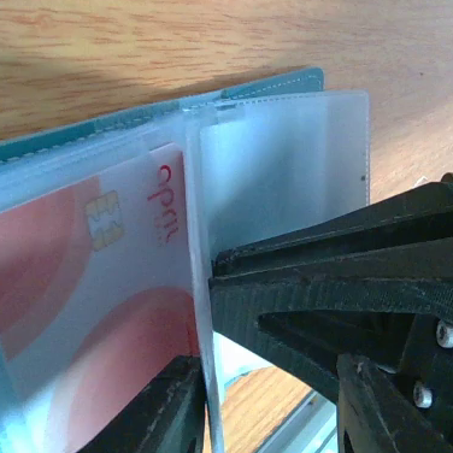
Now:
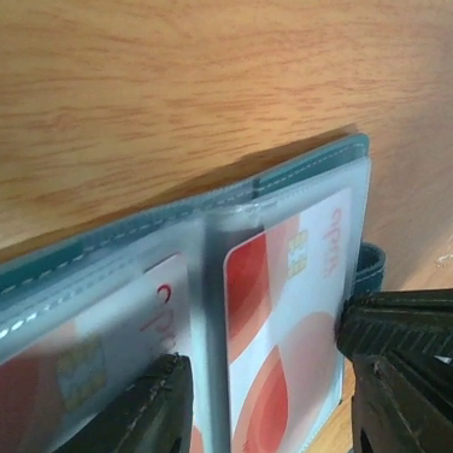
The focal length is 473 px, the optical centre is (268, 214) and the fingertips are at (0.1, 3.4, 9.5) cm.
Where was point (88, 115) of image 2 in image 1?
[63, 17]
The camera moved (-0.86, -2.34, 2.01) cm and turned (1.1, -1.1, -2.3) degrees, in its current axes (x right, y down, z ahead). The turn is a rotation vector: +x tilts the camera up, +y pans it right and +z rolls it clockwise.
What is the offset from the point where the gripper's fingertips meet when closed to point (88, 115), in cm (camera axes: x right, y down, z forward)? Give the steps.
Match in image 1: (63, 17)
Lens distortion: small
Without the rotation = (63, 17) rotated by (-1.1, 1.1, 2.3) degrees = (83, 21)
Disparity in y = 21 − 115 = -94 px
Pixels from centre = 21 − 214 = -193 px
Depth = (focal length × move down − pixels from centre × move ahead) ÷ disparity = (473 × (-2.34) − (-193) × 2.01) ÷ (-94) = (-1106.82 − (-387.93)) ÷ (-94) = -718.89 ÷ (-94) = 7.6 cm
Right of the camera = (x − centre x) × depth ÷ focal length = (88 − 268) × 7.6 ÷ 473 = -2.9 cm
Down from the camera = (y − centre y) × depth ÷ focal length = (115 − 214) × 7.6 ÷ 473 = -1.6 cm
From the fingertips = (right, down, depth) − fingertips = (-2.9, -1.6, 7.6) − (0.1, 3.4, 9.5) = (-3.0, -5.0, -1.9) cm
Is that point where the fingertips would close? no
